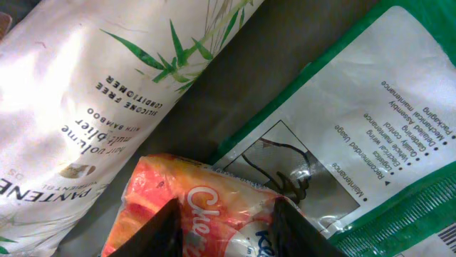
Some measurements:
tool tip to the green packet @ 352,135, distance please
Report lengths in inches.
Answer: 2.4in.
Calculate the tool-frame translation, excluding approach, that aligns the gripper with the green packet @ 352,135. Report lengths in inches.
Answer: 2.1in to the right, then 1.1in up.
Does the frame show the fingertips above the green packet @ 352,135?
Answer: No.
